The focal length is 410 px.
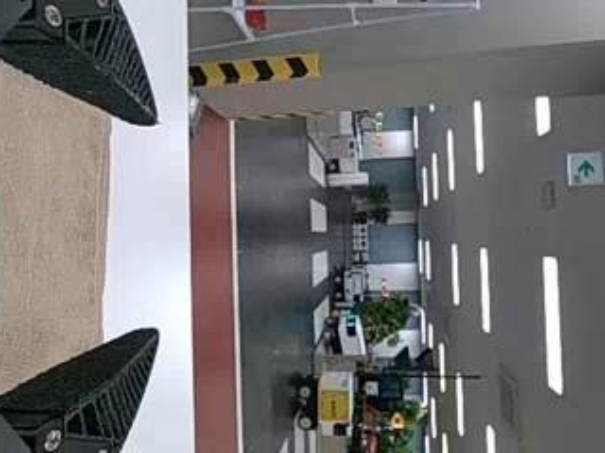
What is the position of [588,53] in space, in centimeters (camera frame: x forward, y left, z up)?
(202.1, -147.0, 88.9)

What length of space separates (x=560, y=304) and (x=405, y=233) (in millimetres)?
7098

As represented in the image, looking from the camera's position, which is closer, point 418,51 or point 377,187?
point 418,51

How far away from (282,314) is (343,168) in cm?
526.5

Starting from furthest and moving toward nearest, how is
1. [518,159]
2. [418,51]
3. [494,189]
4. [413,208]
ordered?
1. [413,208]
2. [494,189]
3. [518,159]
4. [418,51]

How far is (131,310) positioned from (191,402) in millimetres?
207

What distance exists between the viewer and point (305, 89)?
2.476 metres

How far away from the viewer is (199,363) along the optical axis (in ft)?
8.722

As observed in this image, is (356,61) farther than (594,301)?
No

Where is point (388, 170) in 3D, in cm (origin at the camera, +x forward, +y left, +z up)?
(1084.0, -229.8, 148.5)

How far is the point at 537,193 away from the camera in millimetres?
4014

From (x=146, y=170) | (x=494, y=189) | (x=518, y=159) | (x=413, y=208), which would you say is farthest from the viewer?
(x=413, y=208)

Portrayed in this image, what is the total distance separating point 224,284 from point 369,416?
373.65 inches

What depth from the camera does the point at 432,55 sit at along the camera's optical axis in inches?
80.76

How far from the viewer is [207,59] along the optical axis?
2.259m

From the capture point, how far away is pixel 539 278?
13.332 ft

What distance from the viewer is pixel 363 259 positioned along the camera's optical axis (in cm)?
1084.1

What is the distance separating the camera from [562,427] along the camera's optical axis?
363.3 cm

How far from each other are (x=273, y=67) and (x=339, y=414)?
4.291m

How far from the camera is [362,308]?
9290 mm

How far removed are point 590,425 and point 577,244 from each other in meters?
1.438

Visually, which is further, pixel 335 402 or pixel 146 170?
pixel 335 402

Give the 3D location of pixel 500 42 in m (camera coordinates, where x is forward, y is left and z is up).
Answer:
(1.973, -0.978, 0.913)
